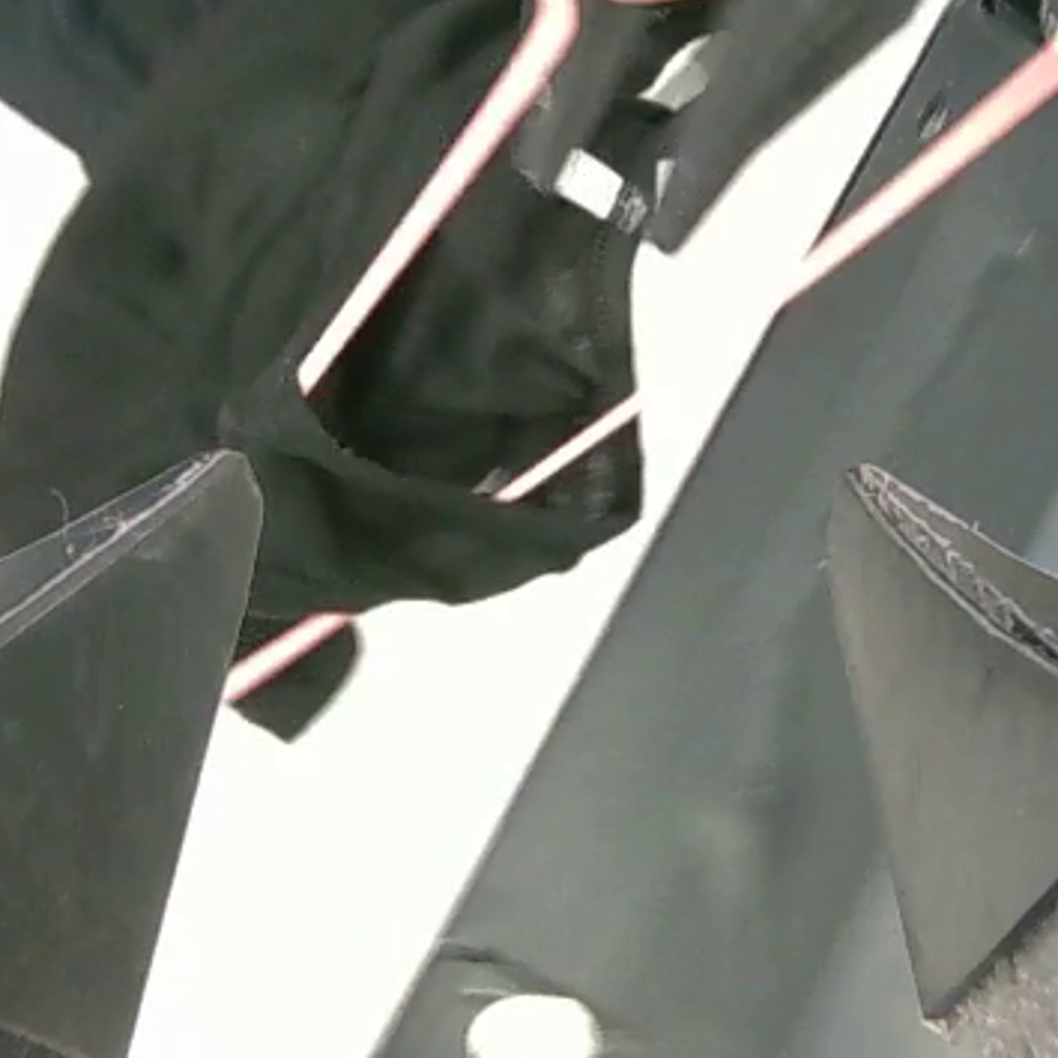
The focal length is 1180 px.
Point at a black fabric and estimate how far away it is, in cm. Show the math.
Position in the image: (279, 147)
Opposite edges: (73, 217), (632, 371)
Span in the image = √((632 - 73)² + (371 - 217)²) = 580 px
Real span ≈ 18.1 cm
Distance from the camera = focal length · real span / span in the image = 1180 · 18.1 / 580 = 36.8 cm
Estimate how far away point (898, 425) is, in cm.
45.0
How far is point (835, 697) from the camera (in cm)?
42.5
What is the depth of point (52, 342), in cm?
36.8
